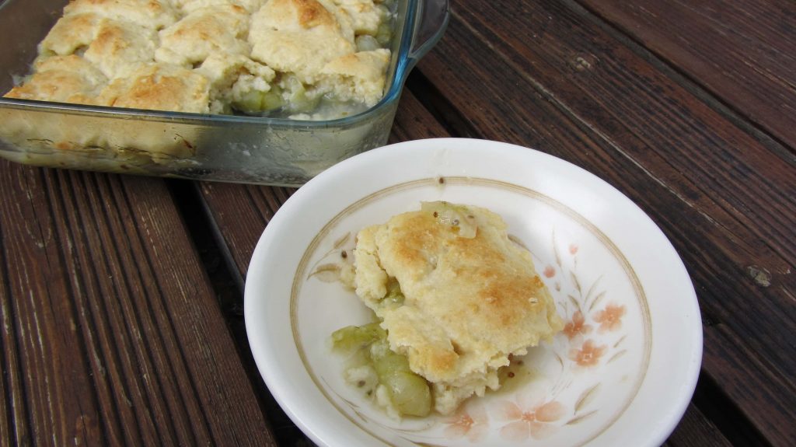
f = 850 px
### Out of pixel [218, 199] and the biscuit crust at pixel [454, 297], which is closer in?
the biscuit crust at pixel [454, 297]

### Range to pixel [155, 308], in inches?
13.9 inches

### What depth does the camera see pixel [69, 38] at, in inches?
17.7 inches

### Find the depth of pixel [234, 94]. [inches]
17.3 inches

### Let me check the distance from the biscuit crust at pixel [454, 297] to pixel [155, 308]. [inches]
5.0 inches

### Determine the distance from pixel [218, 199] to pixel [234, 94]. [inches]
2.6 inches

